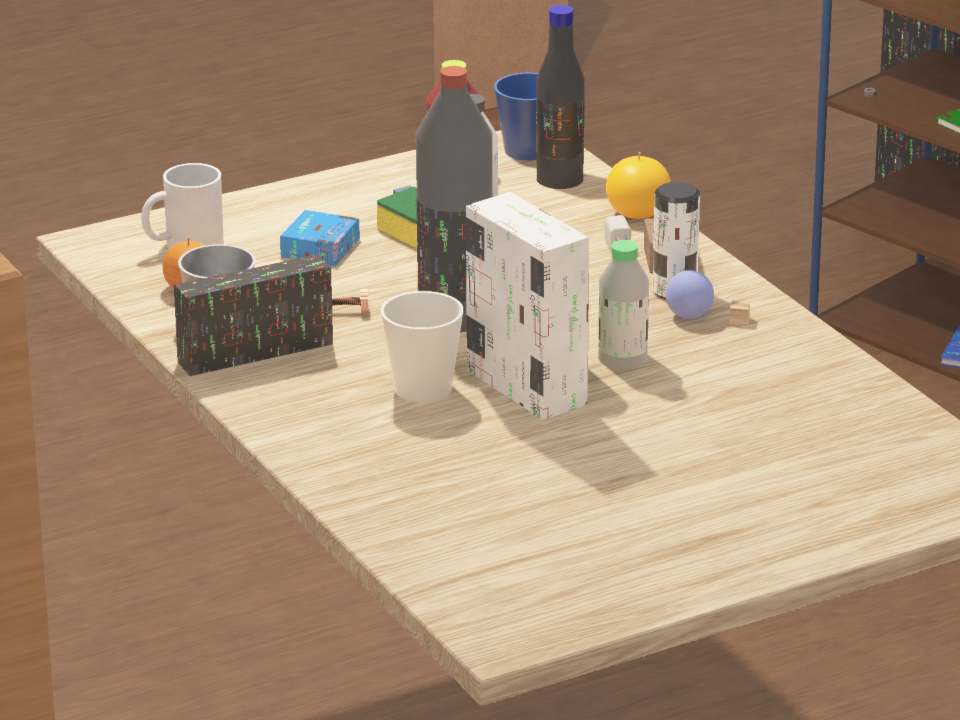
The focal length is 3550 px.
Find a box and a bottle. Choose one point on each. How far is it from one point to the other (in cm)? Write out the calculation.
Box: at (320, 236), depth ≈ 428.9 cm
Bottle: at (560, 107), depth ≈ 442.0 cm
Gap across the image ≈ 33.6 cm
Depth gap = 442.0 − 428.9 = 13.1 cm
Straight-line distance = √(gap across the image² + depth gap²) = √(33.6² + 13.1²) = 36.1 cm
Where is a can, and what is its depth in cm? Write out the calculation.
Location: (674, 232)
Edge pixels: (654, 240), (698, 241)
Apparent span = √((698 − 654)² + (241 − 240)²) = 44 px
Real span ≈ 5.2 cm
Distance from the camera = focal length × real span / apparent span = 3550 × 5.2 / 44 = 419.5 cm
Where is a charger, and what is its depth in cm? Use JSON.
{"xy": [616, 229], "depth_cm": 429.4}
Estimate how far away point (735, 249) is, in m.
5.989
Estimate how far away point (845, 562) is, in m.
3.673
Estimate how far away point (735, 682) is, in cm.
481.8
